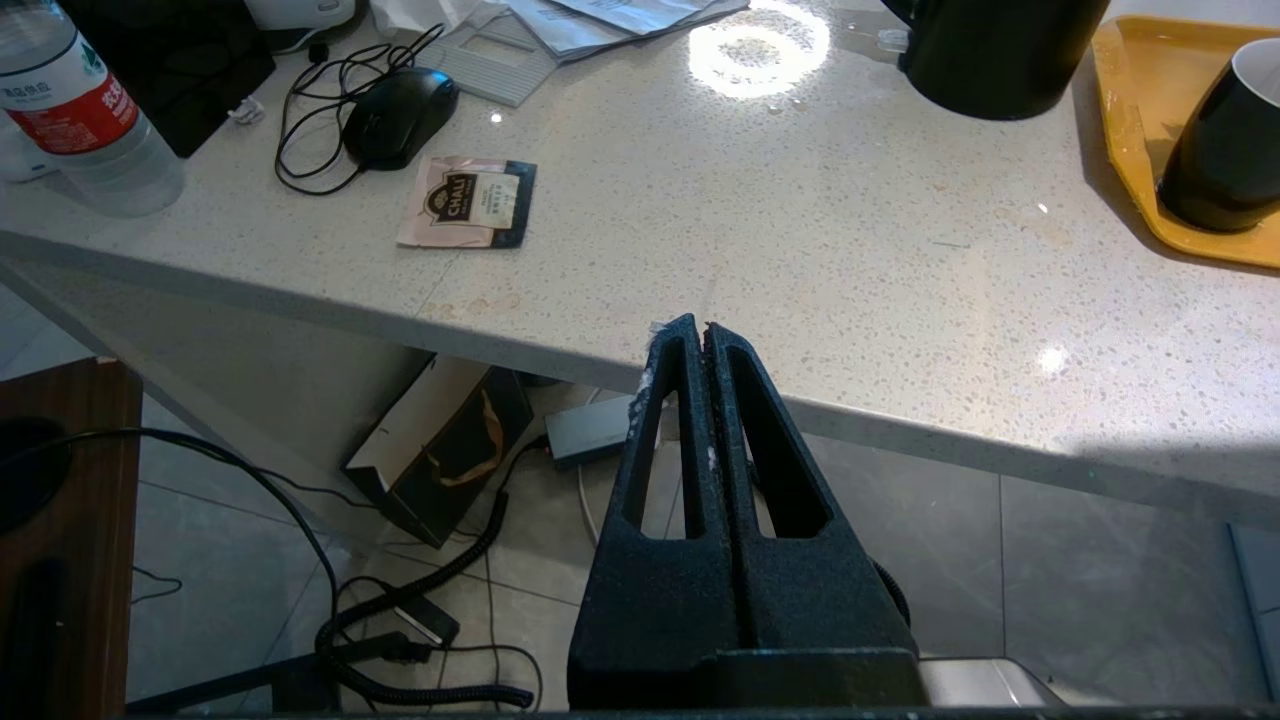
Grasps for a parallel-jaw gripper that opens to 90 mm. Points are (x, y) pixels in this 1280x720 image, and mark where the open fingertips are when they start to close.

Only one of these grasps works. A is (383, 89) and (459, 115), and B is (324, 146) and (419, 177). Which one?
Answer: A

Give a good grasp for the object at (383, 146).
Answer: [[331, 142], [436, 151]]

